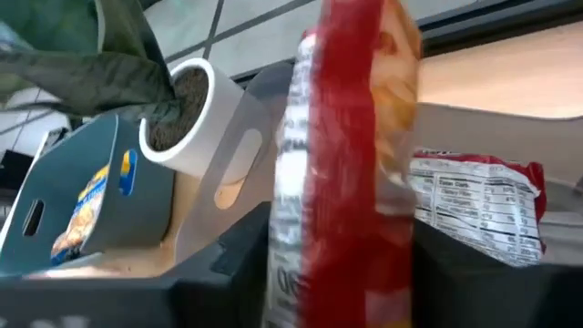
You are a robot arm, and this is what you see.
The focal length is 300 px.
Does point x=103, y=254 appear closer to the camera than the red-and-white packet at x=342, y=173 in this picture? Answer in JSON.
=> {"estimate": false}
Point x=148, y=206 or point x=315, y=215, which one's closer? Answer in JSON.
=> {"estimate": "point x=315, y=215"}
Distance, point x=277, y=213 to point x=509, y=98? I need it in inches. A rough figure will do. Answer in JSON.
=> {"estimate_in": 7}
